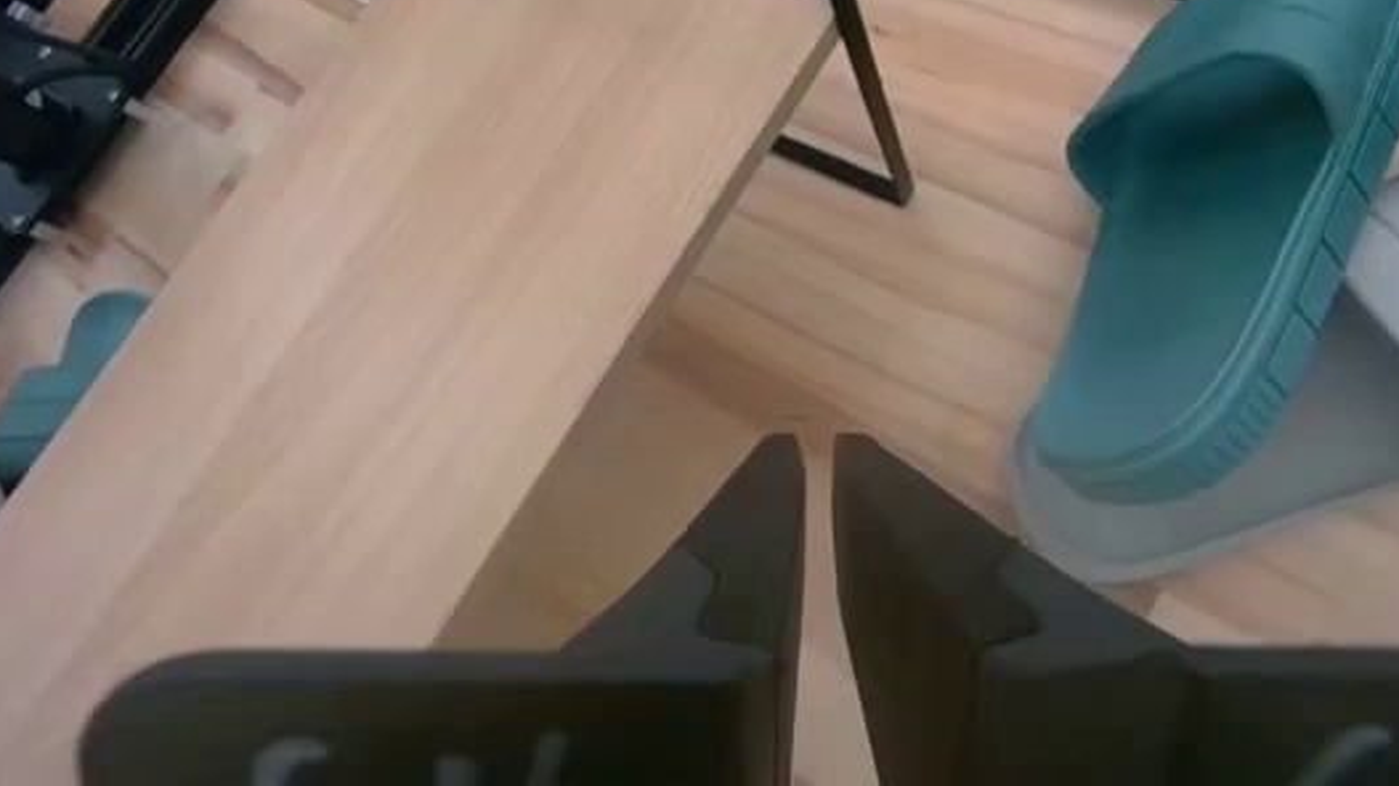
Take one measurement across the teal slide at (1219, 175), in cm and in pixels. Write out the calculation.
Actual size ≈ 9.9 cm
Endpoints: (1084, 120), (1357, 232)
Size in the image = sqrt((1357 - 1084)^2 + (232 - 120)^2) = 295 px
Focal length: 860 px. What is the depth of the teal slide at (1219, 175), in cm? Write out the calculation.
Distance = focal length * actual size / size in the image = 860 * 9.9 / 295 = 28.9 cm
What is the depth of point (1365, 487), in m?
0.289
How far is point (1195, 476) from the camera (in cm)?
24.4
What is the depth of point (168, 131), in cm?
61.1
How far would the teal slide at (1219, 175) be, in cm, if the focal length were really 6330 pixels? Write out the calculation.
Distance = focal length * actual size / size in the image = 6330 * 9.9 / 295 = 212.4 cm
